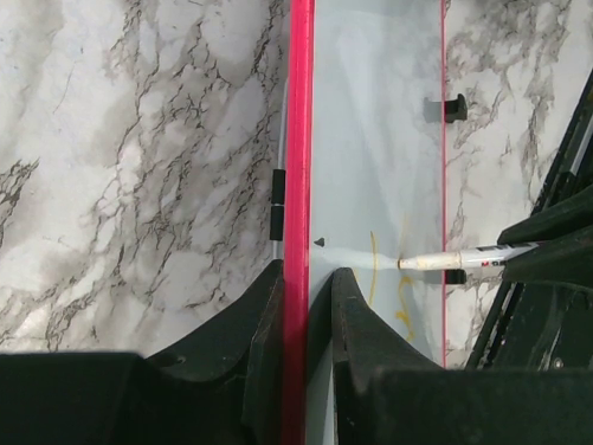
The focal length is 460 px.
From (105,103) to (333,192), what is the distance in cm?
22.5

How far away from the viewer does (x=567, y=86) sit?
498 millimetres

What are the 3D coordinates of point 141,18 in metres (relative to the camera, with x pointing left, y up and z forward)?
(0.108, 0.142, 0.328)

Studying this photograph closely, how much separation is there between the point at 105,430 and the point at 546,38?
1.910 ft

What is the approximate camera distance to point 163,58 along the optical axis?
1.089 feet

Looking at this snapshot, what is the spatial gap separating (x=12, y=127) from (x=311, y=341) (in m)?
0.263

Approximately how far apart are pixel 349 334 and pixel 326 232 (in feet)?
0.187

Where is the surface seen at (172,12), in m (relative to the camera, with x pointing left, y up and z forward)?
(0.089, 0.151, 0.337)

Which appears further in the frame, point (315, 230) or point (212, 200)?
point (212, 200)

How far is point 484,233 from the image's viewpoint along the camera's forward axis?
0.437m

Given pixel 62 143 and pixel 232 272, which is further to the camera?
pixel 232 272

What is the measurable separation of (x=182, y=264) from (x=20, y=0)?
7.72 inches

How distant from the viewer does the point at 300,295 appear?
122 millimetres

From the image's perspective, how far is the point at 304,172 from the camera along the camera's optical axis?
4.97 inches

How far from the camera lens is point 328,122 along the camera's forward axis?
0.151 metres

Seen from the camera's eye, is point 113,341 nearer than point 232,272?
Yes

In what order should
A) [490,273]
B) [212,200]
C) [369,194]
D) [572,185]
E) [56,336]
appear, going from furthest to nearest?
[572,185]
[490,273]
[212,200]
[56,336]
[369,194]

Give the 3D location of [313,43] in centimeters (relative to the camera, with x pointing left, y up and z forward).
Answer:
(-0.5, 5.2, 13.4)

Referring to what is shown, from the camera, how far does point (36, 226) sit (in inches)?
11.61

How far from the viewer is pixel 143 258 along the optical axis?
318mm

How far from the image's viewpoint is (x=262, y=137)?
357mm

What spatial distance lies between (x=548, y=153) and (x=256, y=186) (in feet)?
1.083

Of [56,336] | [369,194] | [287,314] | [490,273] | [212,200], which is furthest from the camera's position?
[490,273]
